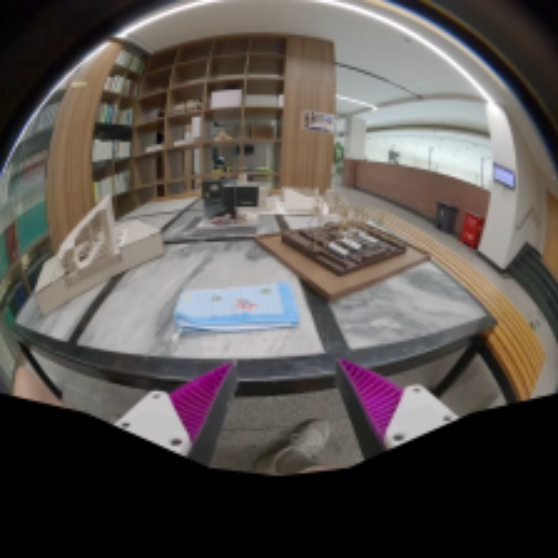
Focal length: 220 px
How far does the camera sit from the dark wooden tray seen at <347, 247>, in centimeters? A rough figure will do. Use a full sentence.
Along the camera's viewing axis, the dark wooden tray seen at <347, 247> is 67 cm out.
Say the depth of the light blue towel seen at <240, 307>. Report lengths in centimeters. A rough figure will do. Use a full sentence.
The light blue towel seen at <240, 307> appears at a camera distance of 44 cm.
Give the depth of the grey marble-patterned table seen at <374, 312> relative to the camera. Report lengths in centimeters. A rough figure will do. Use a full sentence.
The grey marble-patterned table seen at <374, 312> lies at roughly 46 cm from the camera.
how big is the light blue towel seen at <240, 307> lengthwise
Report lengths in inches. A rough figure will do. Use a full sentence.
The physical length of the light blue towel seen at <240, 307> comes to roughly 10 in.
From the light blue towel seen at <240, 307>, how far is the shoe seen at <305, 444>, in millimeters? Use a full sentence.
The 3D distance between the light blue towel seen at <240, 307> and the shoe seen at <305, 444> comes to 454 mm.
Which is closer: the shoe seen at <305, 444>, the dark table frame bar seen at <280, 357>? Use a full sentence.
Measured from the camera, the closer of the shoe seen at <305, 444> and the dark table frame bar seen at <280, 357> is the dark table frame bar.
